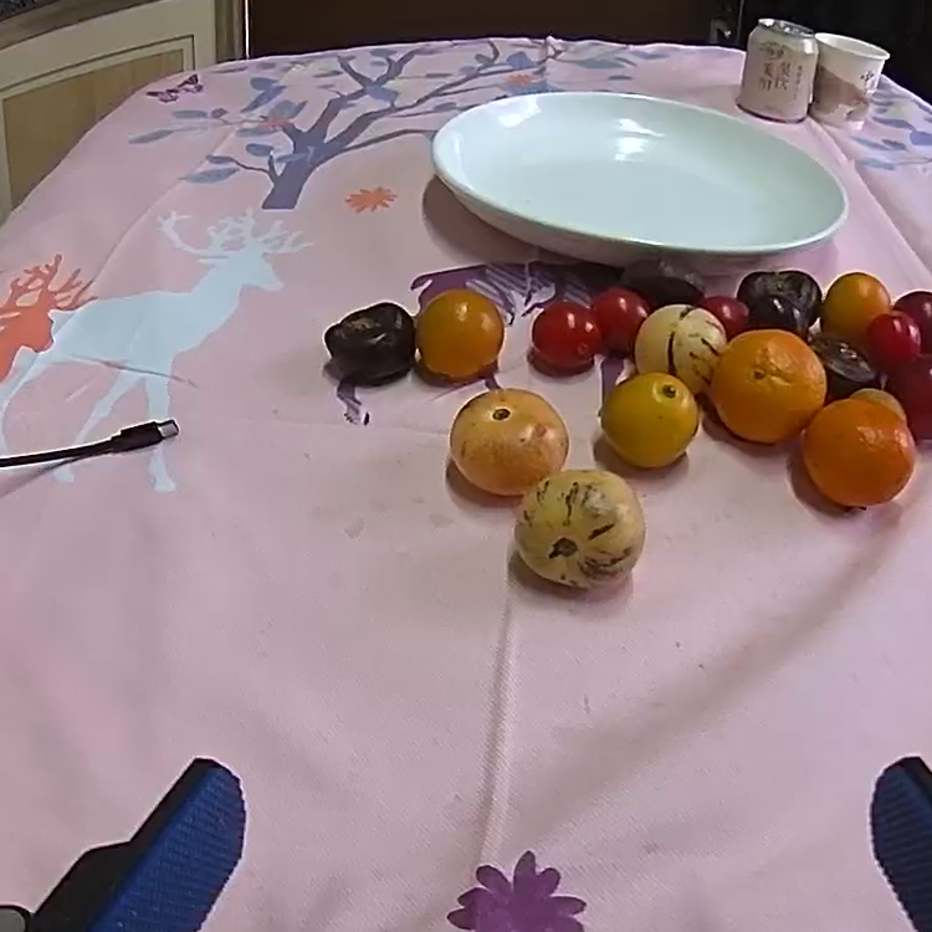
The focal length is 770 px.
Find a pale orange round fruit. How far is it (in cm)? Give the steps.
Pixel: (769, 384)
Edges: (726, 345), (805, 424)
Size in the image = sqrt((805 - 726)**2 + (424 - 345)**2) = 112 px
Actual size ~ 4.5 cm
Distance = focal length * actual size / size in the image = 770 * 4.5 / 112 = 30.9 cm
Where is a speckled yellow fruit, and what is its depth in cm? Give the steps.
Pixel: (577, 536)
Edges: (516, 529), (644, 529)
Size in the image = 644 - 516 = 128 px
Actual size ~ 4.1 cm
Distance = focal length * actual size / size in the image = 770 * 4.1 / 128 = 24.7 cm
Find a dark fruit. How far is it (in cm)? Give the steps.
Pixel: (369, 344)
Edges: (332, 360), (414, 331)
Size in the image = sqrt((414 - 332)**2 + (360 - 331)**2) = 87 px
Actual size ~ 3.8 cm
Distance = focal length * actual size / size in the image = 770 * 3.8 / 87 = 33.6 cm
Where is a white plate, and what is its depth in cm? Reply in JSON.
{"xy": [598, 177], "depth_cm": 46.0}
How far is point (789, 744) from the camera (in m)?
0.219
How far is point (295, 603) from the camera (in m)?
0.248
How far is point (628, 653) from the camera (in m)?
0.246
